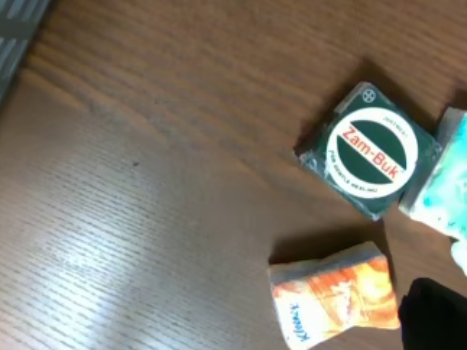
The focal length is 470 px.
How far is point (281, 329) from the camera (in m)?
0.329
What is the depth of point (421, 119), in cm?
30.7
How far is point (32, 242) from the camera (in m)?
0.334
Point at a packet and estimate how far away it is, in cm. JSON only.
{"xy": [331, 291], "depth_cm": 28.8}
